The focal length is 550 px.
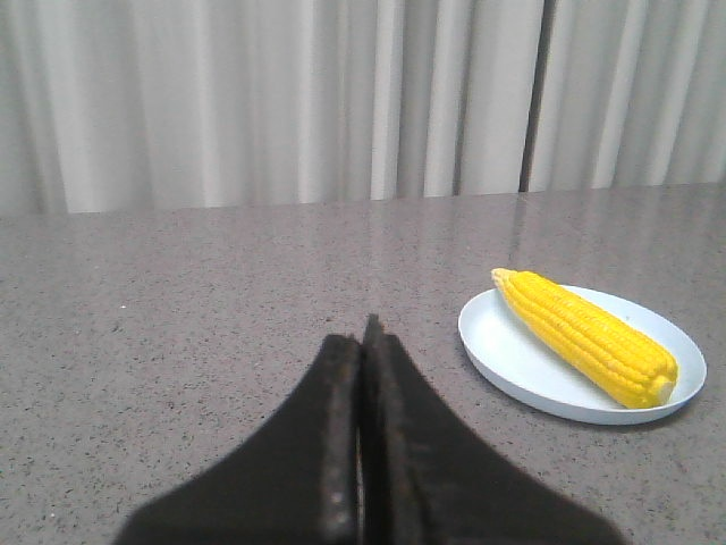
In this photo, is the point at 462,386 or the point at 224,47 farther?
the point at 224,47

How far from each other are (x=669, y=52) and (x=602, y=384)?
68.4 centimetres

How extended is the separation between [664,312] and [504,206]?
0.32m

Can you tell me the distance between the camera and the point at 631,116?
2.906 ft

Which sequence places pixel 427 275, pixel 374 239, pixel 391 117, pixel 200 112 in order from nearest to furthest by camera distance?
pixel 427 275 < pixel 374 239 < pixel 200 112 < pixel 391 117

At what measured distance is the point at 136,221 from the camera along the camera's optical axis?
0.72m

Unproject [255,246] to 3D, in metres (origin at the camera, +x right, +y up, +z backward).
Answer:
(-0.127, 0.000, -0.654)

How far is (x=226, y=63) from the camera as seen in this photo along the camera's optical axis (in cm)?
72.3

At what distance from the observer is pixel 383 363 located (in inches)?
4.10

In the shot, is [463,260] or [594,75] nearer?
[463,260]

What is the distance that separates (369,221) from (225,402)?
39.1cm

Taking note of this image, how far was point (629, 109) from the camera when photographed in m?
0.88

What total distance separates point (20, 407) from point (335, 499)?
403mm

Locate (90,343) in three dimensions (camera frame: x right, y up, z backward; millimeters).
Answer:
(-223, -78, -456)

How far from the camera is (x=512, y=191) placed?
88.5 cm

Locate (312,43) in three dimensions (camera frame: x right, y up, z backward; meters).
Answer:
(-0.067, 0.264, -0.725)

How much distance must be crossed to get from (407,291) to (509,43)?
1.456 feet

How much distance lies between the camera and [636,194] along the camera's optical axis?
881 millimetres

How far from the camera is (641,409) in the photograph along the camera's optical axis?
1.226 feet

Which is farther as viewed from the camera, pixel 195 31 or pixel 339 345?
pixel 195 31

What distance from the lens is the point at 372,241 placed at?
0.68m

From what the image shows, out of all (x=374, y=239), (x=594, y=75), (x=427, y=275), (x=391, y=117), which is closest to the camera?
(x=427, y=275)

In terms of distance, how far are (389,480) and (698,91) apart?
1.02 metres
